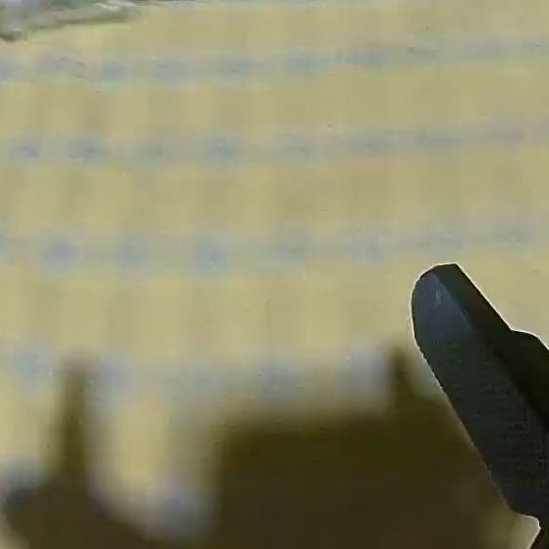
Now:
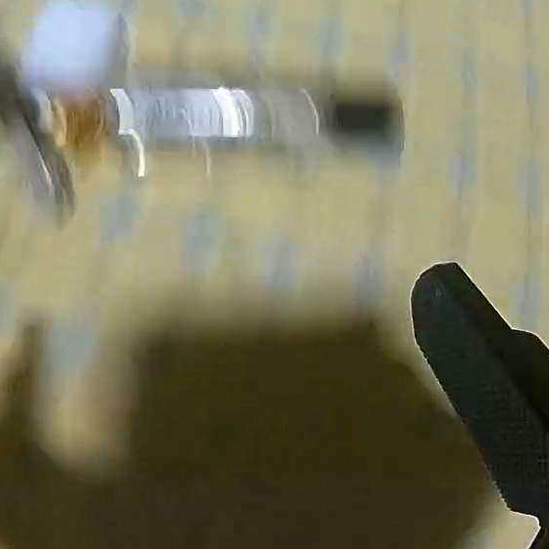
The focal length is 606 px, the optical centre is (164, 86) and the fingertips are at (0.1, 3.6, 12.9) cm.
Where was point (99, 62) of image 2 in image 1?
out of view
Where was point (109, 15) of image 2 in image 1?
out of view
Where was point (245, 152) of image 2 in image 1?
[81, 16]
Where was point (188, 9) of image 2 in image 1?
out of view
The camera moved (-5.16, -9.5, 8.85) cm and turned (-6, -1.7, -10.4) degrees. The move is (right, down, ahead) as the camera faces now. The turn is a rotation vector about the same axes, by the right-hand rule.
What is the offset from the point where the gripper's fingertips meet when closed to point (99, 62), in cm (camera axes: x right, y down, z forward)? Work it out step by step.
Same point in image 1: out of view, so can't triangulate
Depth ≈ 22.2 cm
Right of the camera = (x − centre x) × depth ÷ focal length = (99 − 164) × 22.2 ÷ 606 = -2.4 cm
Down from the camera = (y − centre y) × depth ÷ focal length = (62 − 86) × 22.2 ÷ 606 = -0.9 cm
From the fingertips = (right, down, depth) − fingertips = (-2.4, -0.9, 22.2) − (0.1, 3.6, 12.9) = (-2.5, -4.5, 9.3) cm
Between the fingers? no
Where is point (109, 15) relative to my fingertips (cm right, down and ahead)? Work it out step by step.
Same point in image 1: out of view, so can't triangulate
Depth ≈ 23.2 cm
Right of the camera = (x − centre x) × depth ÷ focal length = (109 − 164) × 23.2 ÷ 606 = -2.1 cm
Down from the camera = (y − centre y) × depth ÷ focal length = (15 − 86) × 23.2 ÷ 606 = -2.7 cm
From the fingertips = (right, down, depth) − fingertips = (-2.1, -2.7, 23.2) − (0.1, 3.6, 12.9) = (-2.2, -6.3, 10.3) cm
Between the fingers? no
